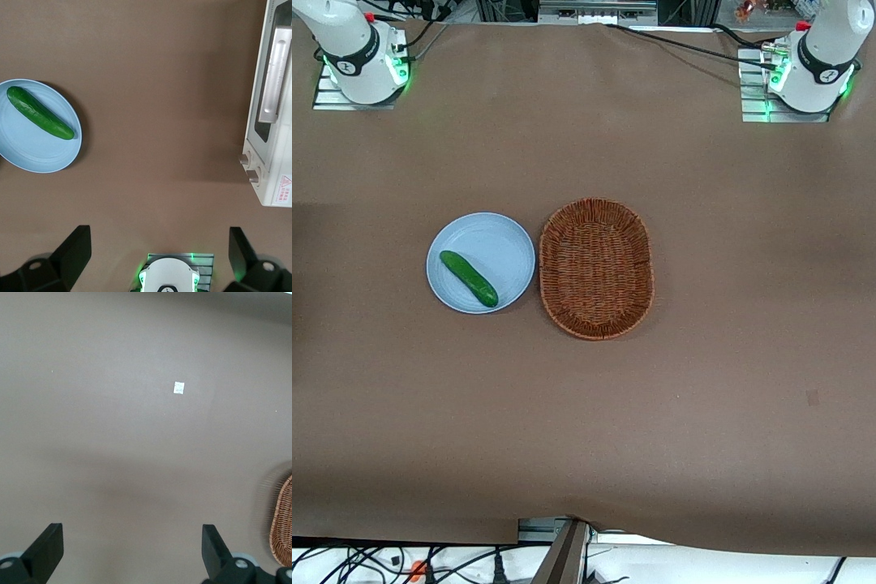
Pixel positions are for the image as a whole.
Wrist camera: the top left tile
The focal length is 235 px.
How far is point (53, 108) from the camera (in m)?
0.533
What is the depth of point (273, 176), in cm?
37.2
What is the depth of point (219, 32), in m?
0.479
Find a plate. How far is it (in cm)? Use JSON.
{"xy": [30, 127], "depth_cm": 55.4}
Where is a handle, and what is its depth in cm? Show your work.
Pixel: (275, 73)
Opposite edges: (265, 122), (286, 26)
Apparent size = sqrt((286 - 265)^2 + (122 - 26)^2) = 98 px
Real size: about 13.2 cm
Distance from the camera = focal length * real size / apparent size = 235 * 13.2 / 98 = 31.7 cm
